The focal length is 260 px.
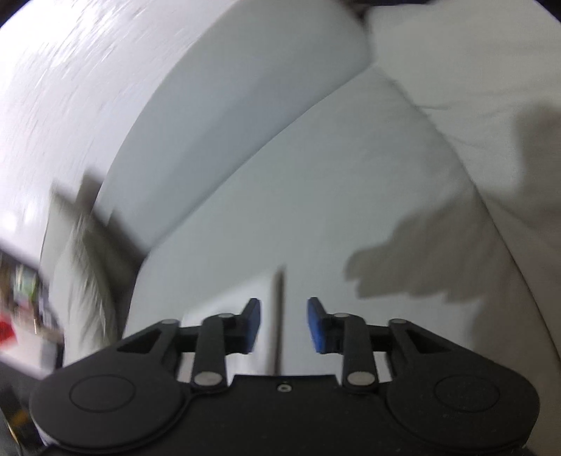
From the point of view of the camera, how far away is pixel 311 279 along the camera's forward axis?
237 mm

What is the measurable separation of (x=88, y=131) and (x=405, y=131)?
0.874m

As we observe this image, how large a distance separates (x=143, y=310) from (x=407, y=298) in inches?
22.91

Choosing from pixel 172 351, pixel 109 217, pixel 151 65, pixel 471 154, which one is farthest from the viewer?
pixel 109 217

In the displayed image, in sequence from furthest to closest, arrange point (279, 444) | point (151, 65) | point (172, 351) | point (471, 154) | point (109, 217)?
point (109, 217)
point (151, 65)
point (471, 154)
point (172, 351)
point (279, 444)

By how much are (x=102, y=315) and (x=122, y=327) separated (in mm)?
70

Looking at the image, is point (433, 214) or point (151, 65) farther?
point (151, 65)

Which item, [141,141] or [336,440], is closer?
[336,440]

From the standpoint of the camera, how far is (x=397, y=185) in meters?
0.219

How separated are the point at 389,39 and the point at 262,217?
336mm

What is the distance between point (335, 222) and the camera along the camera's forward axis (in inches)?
9.92

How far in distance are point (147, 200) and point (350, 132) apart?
57.3 centimetres

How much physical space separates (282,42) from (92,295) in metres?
0.798

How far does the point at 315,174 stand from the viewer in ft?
1.023

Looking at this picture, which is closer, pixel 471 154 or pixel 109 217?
pixel 471 154

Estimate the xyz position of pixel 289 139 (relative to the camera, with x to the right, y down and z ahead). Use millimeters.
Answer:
(5, -171, 407)

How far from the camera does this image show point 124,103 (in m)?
0.550

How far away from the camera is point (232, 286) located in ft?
1.049

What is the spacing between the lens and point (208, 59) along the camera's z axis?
0.393 meters

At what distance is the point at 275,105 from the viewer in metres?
0.425

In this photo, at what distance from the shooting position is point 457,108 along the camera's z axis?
184 mm

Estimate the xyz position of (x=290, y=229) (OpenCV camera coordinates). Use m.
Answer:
(0.005, -0.015, 0.296)

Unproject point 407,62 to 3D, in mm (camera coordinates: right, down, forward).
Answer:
(157, -232, 249)
